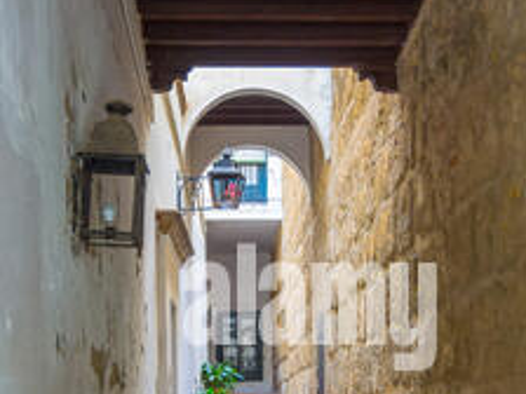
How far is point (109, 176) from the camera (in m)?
2.479
